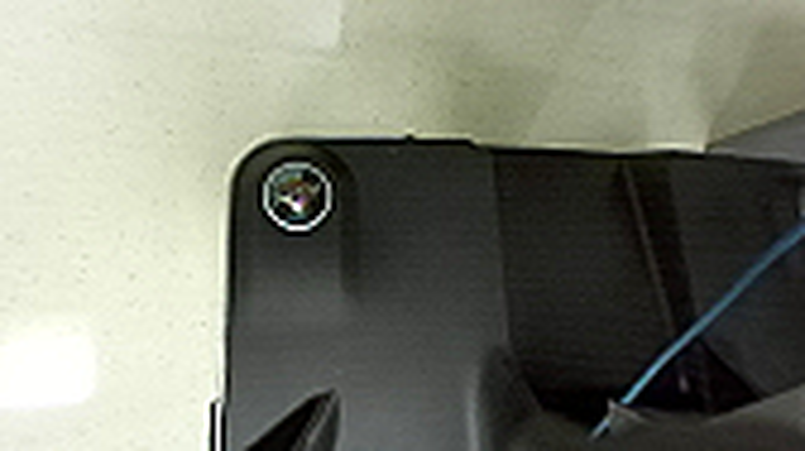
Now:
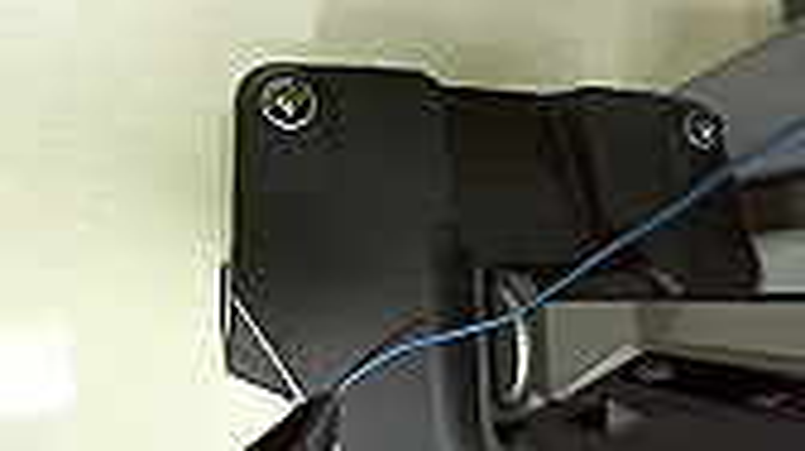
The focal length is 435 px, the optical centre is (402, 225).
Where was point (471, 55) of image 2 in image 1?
[516, 81]
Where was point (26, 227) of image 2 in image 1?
[7, 295]
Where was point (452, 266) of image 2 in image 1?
[507, 413]
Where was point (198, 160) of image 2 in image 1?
[201, 214]
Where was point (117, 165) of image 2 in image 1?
[109, 221]
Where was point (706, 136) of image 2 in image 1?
out of view
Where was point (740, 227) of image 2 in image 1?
out of view
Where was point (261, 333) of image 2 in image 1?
out of view
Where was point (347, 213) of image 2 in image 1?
[370, 337]
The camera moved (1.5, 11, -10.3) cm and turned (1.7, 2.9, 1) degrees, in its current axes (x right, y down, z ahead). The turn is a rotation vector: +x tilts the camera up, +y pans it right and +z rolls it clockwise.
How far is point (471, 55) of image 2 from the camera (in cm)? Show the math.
Same point in image 1: (516, 81)
Lens distortion: small
Corrected for the turn = (516, 81) rotated by (-1.7, -2.9, -1) degrees = (489, 95)
Parallax in y = 95 - 55 = 40 px
Pixels from centre = 95 - 225 = -130 px
Depth = (focal length * move down - pixels from centre * move ahead) / parallax = (435 * 11 - (-130) * (-10.3)) / 40 = (4785 - 1339) / 40 = 3446 / 40 = 86.2 cm
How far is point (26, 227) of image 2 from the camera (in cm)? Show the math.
Same point in image 1: (7, 295)
Lens distortion: small
Corrected for the turn = (7, 295) rotated by (-1.7, -2.9, -1) degrees = (-36, 320)
Parallax in y = 320 - 227 = 93 px
Pixels from centre = 320 - 225 = 95 px
Depth = (focal length * move down - pixels from centre * move ahead) / parallax = (435 * 11 - 95 * (-10.3)) / 93 = (4785 - (-978.5)) / 93 = 5763.5 / 93 = 62.0 cm
